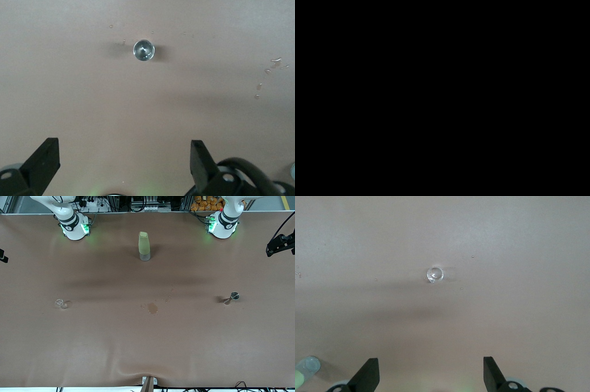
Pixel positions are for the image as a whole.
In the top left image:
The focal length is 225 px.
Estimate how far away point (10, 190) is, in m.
0.09
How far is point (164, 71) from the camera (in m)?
0.63
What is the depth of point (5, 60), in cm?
63.6
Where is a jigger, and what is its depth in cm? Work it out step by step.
Pixel: (143, 49)
Edge pixels: (136, 42), (151, 57)
Size in the image = √((151 − 136)² + (57 − 42)²) = 21 px
Physical size ≈ 5.3 cm
Depth = focal length × physical size / size in the image = 225 × 5.3 / 21 = 56.8 cm
